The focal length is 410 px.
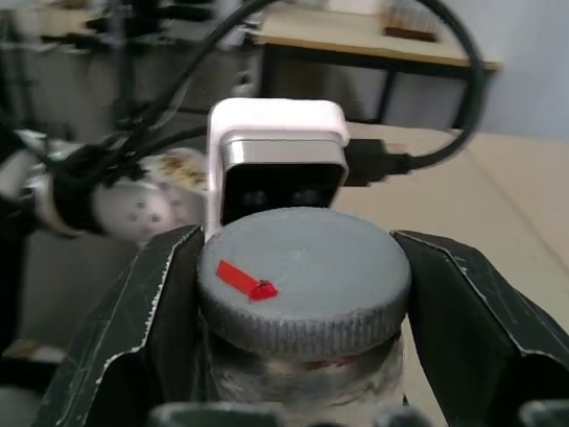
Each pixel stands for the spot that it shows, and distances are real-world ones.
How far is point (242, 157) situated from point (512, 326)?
83 mm

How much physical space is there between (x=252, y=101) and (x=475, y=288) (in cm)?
9.2

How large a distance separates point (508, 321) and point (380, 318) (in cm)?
2.2

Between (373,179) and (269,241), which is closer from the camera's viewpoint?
(269,241)

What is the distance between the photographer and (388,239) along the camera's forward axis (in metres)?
0.098

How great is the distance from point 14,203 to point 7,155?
0.119 ft

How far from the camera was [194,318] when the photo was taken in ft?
0.277

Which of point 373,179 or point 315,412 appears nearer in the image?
point 315,412

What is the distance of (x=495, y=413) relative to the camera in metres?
0.066

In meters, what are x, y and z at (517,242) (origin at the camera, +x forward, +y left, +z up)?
(0.472, -0.260, -0.032)

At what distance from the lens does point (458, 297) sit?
73 millimetres

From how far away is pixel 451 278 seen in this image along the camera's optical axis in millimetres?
76

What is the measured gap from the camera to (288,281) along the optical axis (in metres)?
0.082

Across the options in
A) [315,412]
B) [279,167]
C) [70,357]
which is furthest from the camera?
[279,167]

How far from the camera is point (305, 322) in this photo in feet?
0.243

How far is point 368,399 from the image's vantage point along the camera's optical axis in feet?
0.280

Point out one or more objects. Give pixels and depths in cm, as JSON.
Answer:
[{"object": "round grey screw lid", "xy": [300, 278], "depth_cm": 8.3}]

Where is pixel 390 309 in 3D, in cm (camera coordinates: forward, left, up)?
(8.0, -2.0, -1.8)
